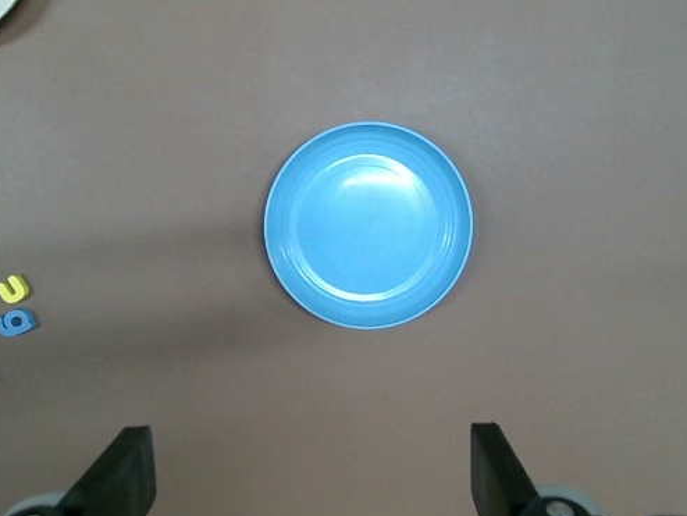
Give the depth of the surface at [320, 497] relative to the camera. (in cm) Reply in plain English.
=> About 57.8 cm from the camera.
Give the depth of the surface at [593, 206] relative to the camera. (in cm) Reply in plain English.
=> About 53.5 cm from the camera.
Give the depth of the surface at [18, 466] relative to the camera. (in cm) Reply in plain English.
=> About 56.2 cm from the camera.
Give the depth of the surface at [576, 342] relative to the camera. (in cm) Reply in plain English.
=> About 55.8 cm from the camera.
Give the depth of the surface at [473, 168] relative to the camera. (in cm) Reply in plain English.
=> About 52.6 cm from the camera.
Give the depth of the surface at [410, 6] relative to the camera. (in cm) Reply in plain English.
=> About 49.8 cm from the camera.
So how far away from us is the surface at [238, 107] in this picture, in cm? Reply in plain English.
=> Its depth is about 50.9 cm.
